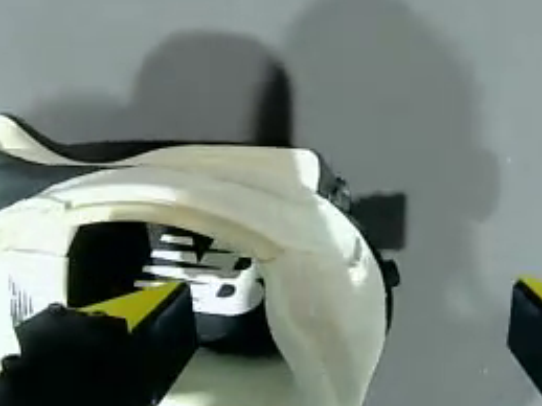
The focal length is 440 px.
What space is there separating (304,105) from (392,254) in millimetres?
83

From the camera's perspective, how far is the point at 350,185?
20.1 cm

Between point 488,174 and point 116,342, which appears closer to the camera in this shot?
point 116,342

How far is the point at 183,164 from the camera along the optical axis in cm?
19.1

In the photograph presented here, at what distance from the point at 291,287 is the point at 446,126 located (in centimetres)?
13.2

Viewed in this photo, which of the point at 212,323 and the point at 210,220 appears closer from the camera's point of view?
the point at 210,220

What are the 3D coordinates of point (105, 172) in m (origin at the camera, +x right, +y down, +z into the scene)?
(-0.050, -0.008, 0.127)

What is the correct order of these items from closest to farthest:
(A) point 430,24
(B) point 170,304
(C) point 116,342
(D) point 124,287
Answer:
1. (C) point 116,342
2. (B) point 170,304
3. (D) point 124,287
4. (A) point 430,24

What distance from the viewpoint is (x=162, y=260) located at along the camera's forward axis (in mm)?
165

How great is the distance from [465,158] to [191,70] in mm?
136

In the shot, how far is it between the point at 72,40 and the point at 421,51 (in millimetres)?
167

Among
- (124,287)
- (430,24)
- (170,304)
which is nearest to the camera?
(170,304)

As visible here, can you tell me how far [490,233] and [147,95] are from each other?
0.18 metres

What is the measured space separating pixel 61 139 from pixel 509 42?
0.23 m

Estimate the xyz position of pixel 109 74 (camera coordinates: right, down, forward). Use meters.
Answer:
(-0.077, -0.056, 0.192)

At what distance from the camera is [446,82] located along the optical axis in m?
0.19

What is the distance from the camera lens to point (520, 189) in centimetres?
20.2

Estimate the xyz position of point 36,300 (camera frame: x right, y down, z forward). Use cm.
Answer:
(-6.9, 3.0, 11.5)

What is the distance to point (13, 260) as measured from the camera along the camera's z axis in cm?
11.2

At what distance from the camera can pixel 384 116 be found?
0.20m

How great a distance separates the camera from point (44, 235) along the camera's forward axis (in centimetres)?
11.3

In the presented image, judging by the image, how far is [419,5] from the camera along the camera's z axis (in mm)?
184

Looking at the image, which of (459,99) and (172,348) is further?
(459,99)
